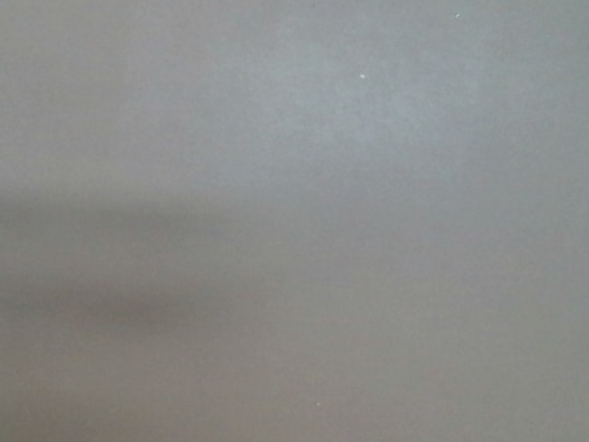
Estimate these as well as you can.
### Tell me the distance from the camera to the spot at column 29, row 198. (in inches) Tell me briefly.
Around 22.9 inches.

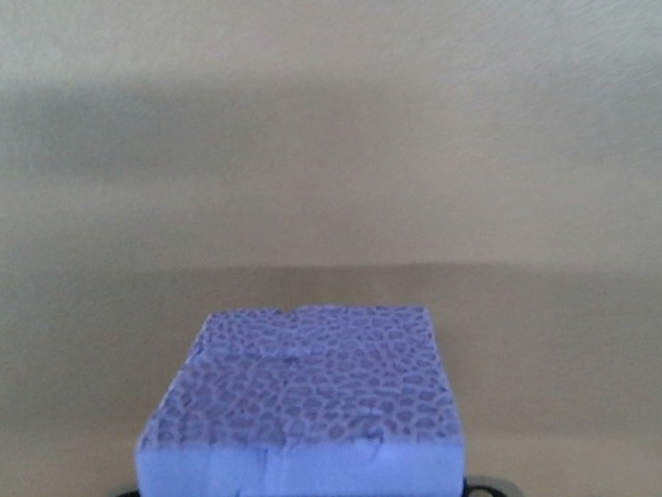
### Tell me the distance from the camera to the spot at column 533, row 303. (in inches) Tell me briefly.
Around 8.1 inches.

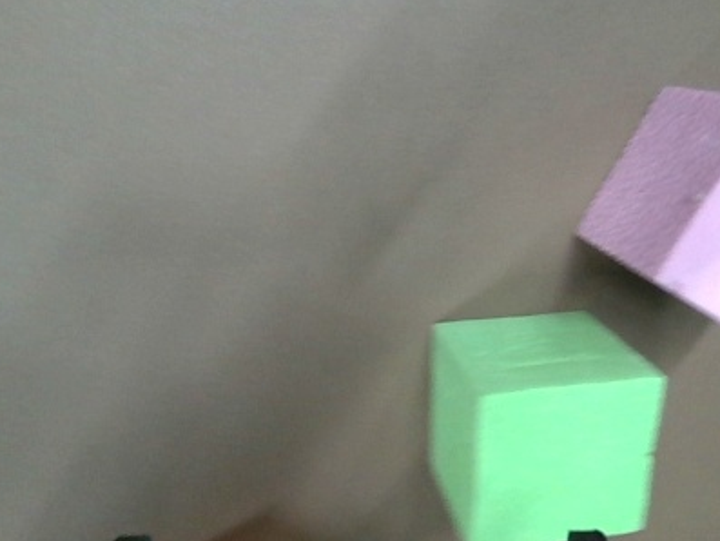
### Tell me the distance from the camera to the spot at column 508, row 472. (in inches) Tell me briefly.
Around 8.3 inches.

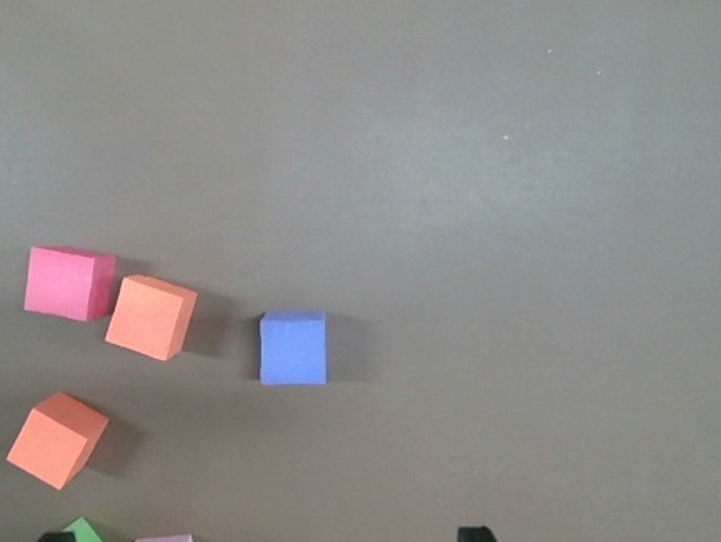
### Tell me the distance from the camera to the spot at column 292, row 342. (in inches) Tell me briefly.
Around 22.5 inches.

